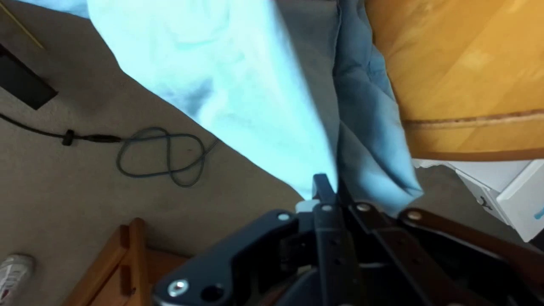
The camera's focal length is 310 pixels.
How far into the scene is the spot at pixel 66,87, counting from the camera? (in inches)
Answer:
about 37.4 inches
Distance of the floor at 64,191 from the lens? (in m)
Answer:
about 1.095 metres
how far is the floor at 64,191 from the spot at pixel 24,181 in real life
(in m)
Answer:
about 0.116 metres
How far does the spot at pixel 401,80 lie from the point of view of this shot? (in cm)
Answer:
about 28.1 centimetres
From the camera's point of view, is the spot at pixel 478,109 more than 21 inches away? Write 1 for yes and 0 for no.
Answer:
0
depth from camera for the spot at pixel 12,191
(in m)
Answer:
about 1.027 metres
